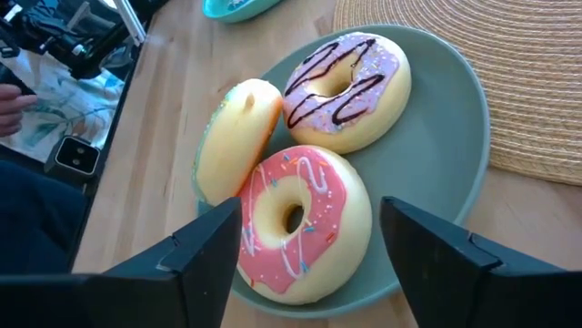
camera to the point at (x=319, y=113) distance pls
Answer in centimeters. A rough figure will do. Just the number.
17
How far from the camera would you say the point at (x=63, y=35) is? Answer in centimeters. A rough figure will do. Just the number.
67
Kindly provide the distance between the point at (x=63, y=35) and the point at (x=419, y=160). Answer in centimeters. A rough figure will do. Just the number.
84
Compute the depth of the point at (x=419, y=160) in camera coordinates. Answer in centimeters. A rough figure will do. Just the number.
15
Checking: how far is the point at (x=225, y=166) from my camera right now? Answer in centimeters. A rough figure will do. Just the number.
16
